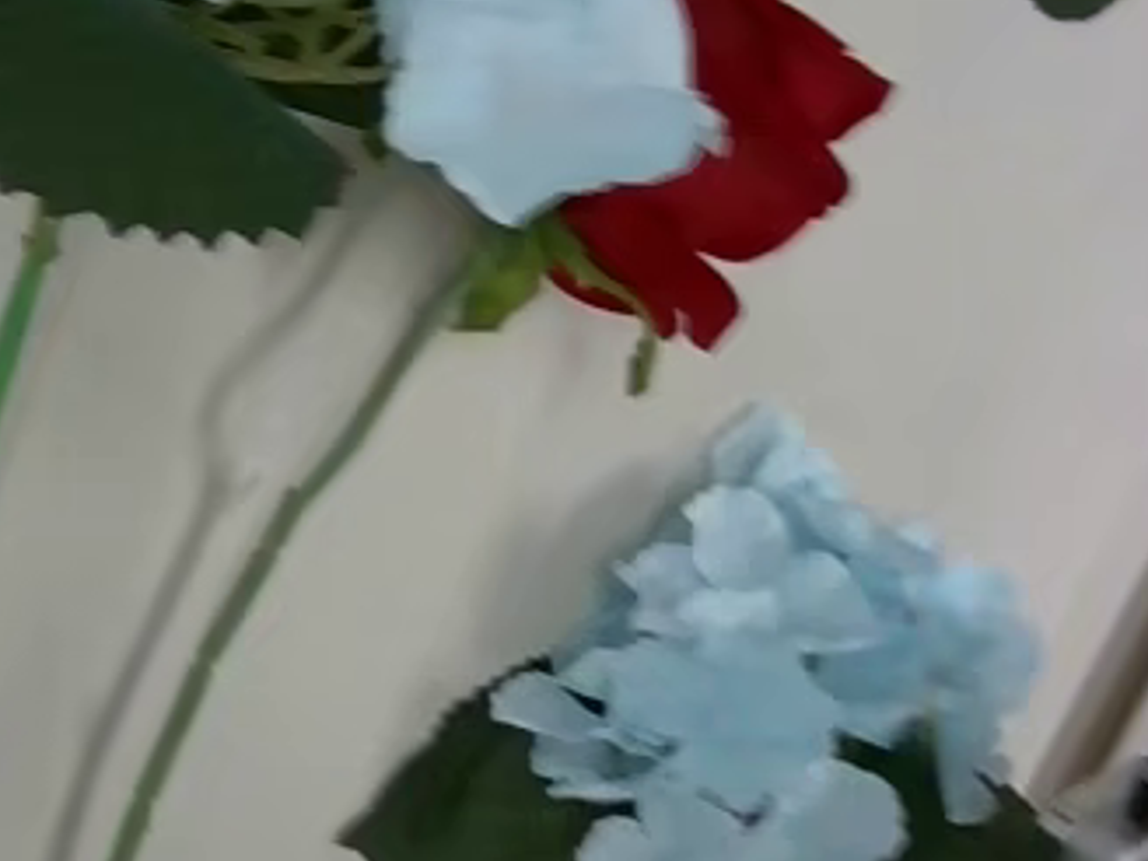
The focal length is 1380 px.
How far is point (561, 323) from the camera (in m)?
0.339
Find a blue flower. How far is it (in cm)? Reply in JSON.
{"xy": [701, 726], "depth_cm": 34.9}
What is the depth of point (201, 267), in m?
0.278
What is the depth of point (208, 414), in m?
0.292
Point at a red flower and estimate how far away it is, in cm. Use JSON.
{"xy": [782, 89], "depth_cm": 25.5}
